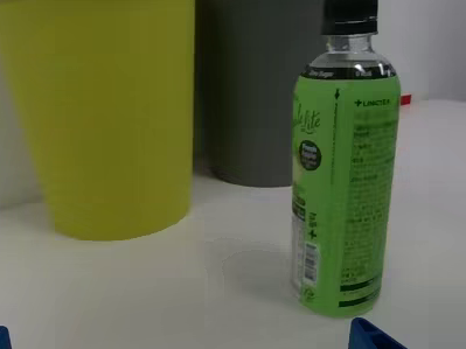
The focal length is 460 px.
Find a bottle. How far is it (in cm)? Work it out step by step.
Pixel: (346, 116)
Endpoints: (292, 151), (394, 156)
Size in the image = √((394 - 292)² + (156 - 151)²) = 102 px
Physical size ≈ 6.1 cm
Depth = focal length × physical size / size in the image = 460 × 6.1 / 102 = 27.5 cm
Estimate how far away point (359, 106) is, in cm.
25.8
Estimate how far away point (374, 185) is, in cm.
27.8
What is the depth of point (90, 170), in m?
0.42
